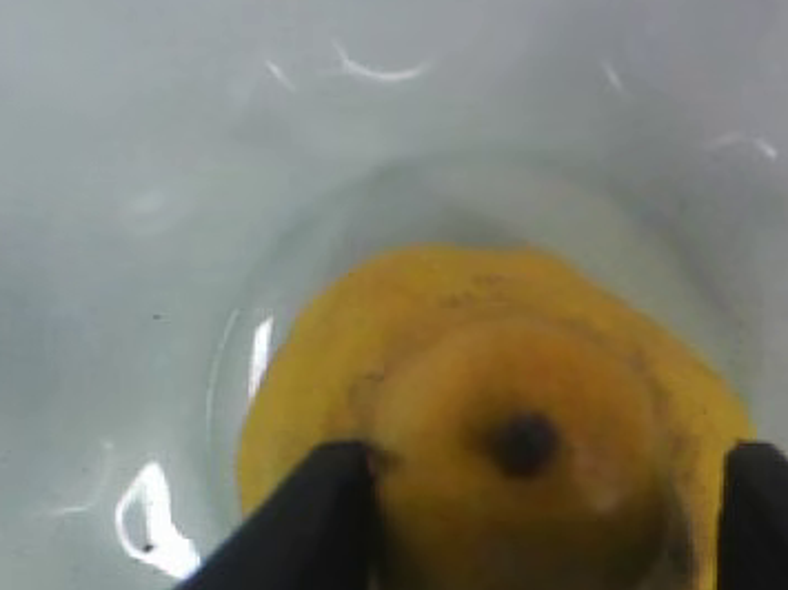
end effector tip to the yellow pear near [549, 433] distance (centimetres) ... 2.4
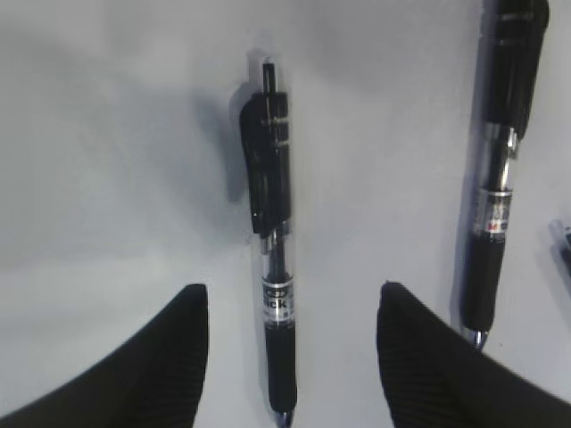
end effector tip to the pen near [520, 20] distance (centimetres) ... 11.4
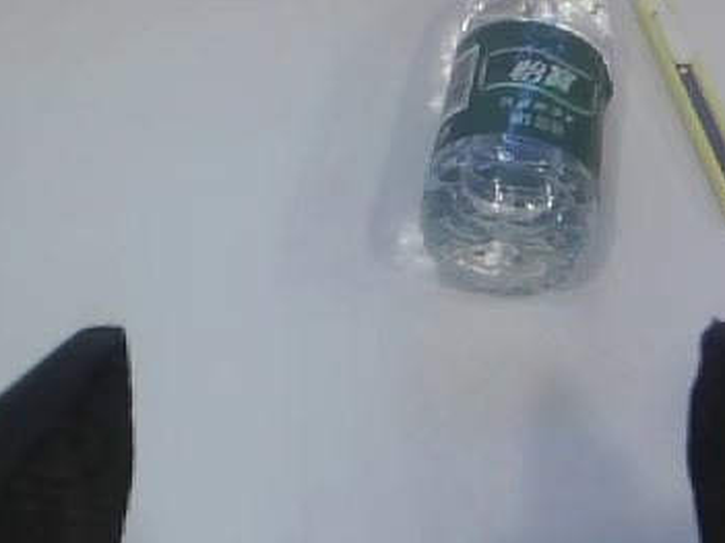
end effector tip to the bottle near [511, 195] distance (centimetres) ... 21.8
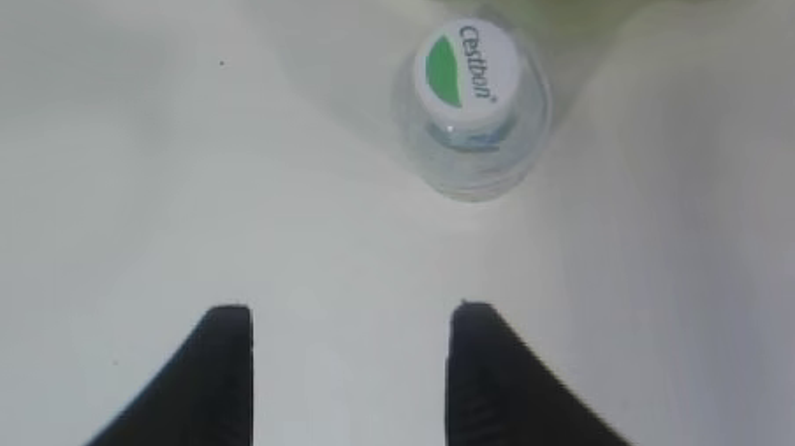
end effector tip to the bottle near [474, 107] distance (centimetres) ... 14.0
